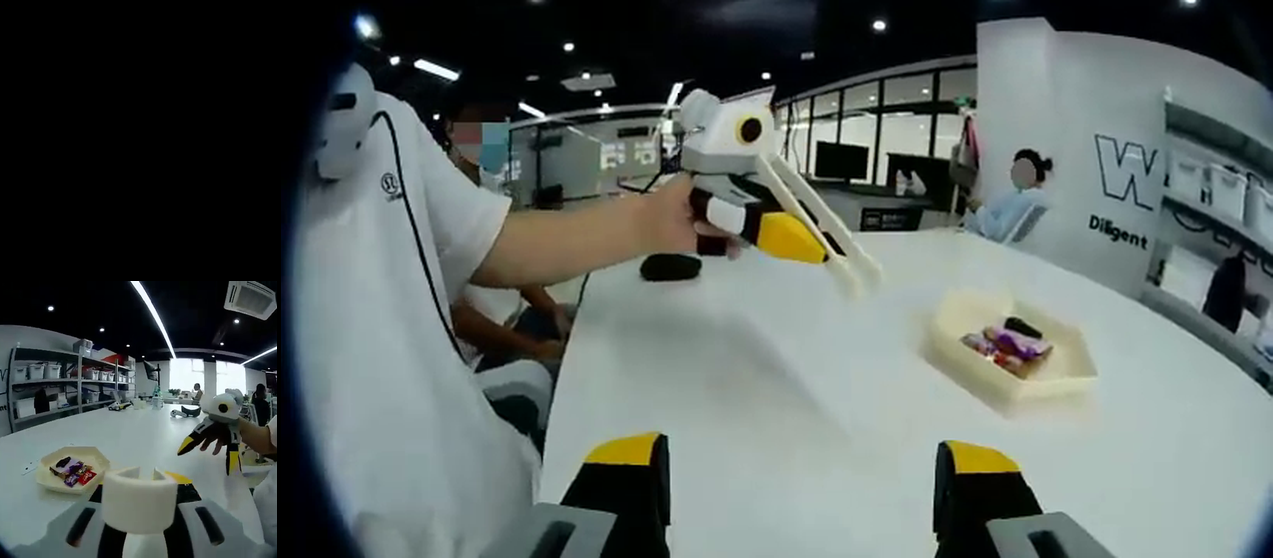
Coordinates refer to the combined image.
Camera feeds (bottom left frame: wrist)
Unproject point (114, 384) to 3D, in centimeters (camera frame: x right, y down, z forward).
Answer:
(-79.2, -112.2, 384.0)

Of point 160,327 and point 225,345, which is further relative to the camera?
point 225,345

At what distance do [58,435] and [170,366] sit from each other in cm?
565.3

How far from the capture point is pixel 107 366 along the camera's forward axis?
3.382m

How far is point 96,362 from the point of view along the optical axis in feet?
8.984

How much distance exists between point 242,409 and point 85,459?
13.296 ft

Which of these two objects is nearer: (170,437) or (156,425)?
(170,437)

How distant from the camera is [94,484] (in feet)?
0.756

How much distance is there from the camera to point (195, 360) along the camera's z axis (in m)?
4.699

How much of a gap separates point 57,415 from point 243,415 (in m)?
4.975

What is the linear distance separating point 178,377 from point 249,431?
216.13 inches

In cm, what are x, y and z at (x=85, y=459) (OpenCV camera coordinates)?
(-16.0, 11.9, 33.0)

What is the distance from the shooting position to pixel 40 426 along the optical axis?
2.191 ft

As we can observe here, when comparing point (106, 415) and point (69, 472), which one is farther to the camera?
point (106, 415)

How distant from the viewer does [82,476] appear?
9.49 inches

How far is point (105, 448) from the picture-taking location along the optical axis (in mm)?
429

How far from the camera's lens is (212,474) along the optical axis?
0.248 m

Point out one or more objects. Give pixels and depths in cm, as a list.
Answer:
- wrapped food [73, 472]: 24.9 cm
- tray [93, 454]: 34.6 cm
